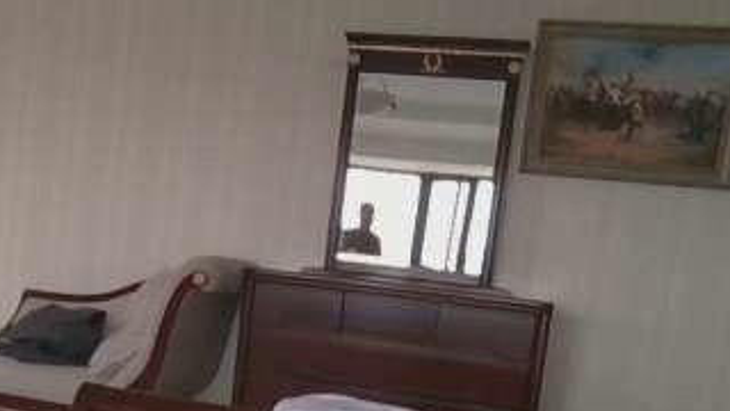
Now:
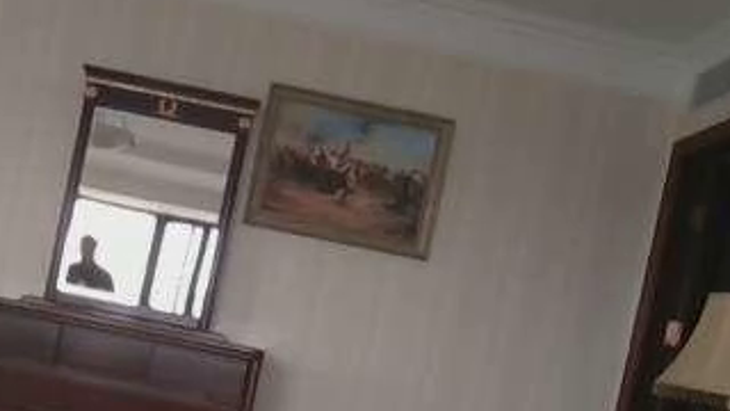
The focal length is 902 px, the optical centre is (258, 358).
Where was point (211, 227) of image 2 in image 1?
[484, 180]
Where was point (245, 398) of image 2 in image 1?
[535, 353]
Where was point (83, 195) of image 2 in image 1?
[354, 163]
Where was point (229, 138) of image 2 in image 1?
[499, 85]
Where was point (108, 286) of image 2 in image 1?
[384, 251]
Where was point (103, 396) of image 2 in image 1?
[390, 360]
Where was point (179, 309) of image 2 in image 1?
[458, 267]
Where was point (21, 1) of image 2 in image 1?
out of view
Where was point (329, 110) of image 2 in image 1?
[607, 40]
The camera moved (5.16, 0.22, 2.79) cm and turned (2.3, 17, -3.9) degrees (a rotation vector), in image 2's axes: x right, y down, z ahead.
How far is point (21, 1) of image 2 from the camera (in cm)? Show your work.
Match in image 1: out of view, so can't triangulate
Estimated depth ≈ 373.2 cm
